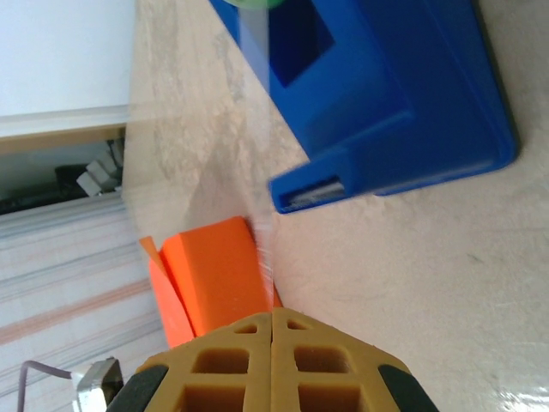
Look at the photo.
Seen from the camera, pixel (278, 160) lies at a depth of 23.2 cm.
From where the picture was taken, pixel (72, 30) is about 48.8 cm away.
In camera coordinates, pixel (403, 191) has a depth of 15.2 cm.
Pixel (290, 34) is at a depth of 11.7 cm.
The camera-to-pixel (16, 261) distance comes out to 79.0 cm.
